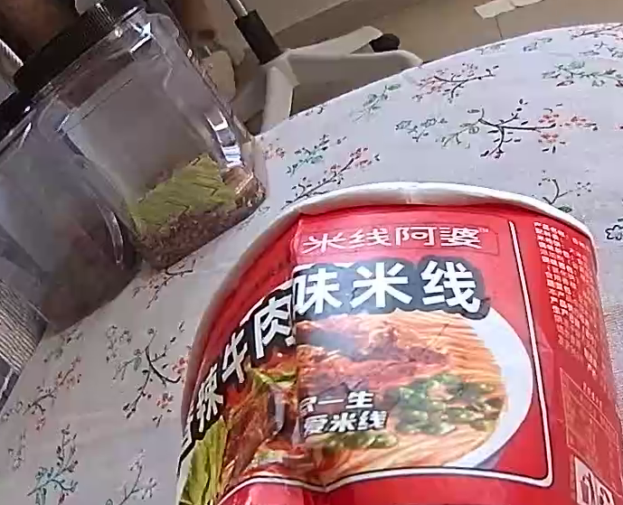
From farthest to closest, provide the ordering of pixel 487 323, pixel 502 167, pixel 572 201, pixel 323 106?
pixel 323 106 > pixel 502 167 > pixel 572 201 > pixel 487 323

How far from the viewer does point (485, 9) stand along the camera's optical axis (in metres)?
1.250

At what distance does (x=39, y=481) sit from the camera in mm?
257

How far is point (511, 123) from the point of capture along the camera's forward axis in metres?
0.266

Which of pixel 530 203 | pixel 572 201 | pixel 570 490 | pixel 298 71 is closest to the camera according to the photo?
pixel 570 490

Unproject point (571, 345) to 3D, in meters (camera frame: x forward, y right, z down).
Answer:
(0.094, 0.048, 0.016)

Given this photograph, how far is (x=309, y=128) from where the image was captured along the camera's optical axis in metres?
0.393

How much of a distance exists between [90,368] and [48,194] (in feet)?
0.382

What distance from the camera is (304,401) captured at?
0.286 feet

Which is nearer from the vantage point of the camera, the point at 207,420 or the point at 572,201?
the point at 207,420

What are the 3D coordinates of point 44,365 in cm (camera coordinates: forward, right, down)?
(35.3, -18.8, 6.9)

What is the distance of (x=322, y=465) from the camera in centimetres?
7.6

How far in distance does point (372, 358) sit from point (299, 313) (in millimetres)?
20

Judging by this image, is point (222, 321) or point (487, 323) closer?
point (487, 323)

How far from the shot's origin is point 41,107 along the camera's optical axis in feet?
0.973

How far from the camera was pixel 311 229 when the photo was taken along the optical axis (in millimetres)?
123

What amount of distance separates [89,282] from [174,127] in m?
0.125

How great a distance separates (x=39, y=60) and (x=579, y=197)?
28.0 centimetres

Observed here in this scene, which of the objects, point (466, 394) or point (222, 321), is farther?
point (222, 321)

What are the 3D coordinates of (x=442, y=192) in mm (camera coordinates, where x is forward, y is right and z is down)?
(123, 29, -14)

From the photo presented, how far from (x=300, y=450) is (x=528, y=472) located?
3.4cm

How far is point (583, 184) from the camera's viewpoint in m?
0.205

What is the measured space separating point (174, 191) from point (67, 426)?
0.495 ft
